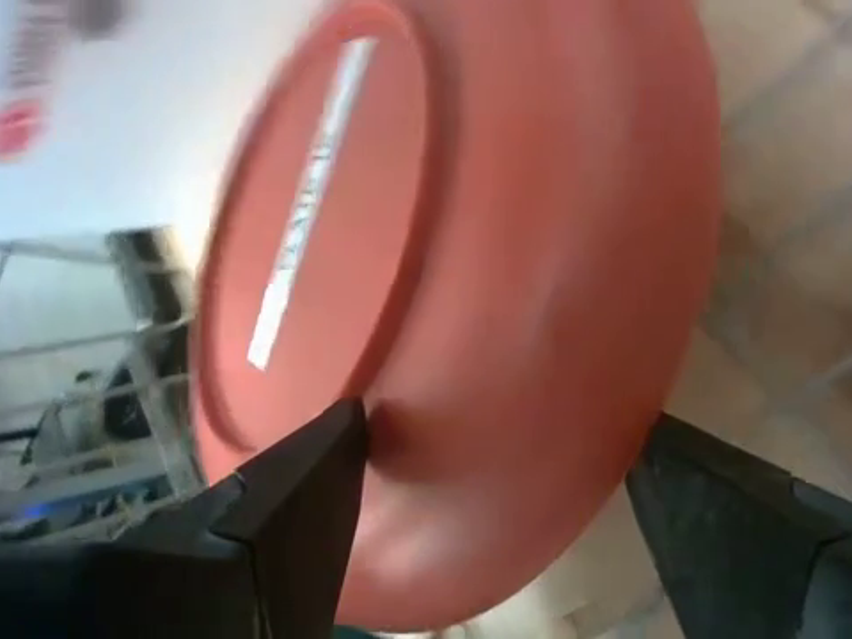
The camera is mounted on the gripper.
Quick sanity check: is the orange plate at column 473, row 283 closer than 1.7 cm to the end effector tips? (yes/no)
no
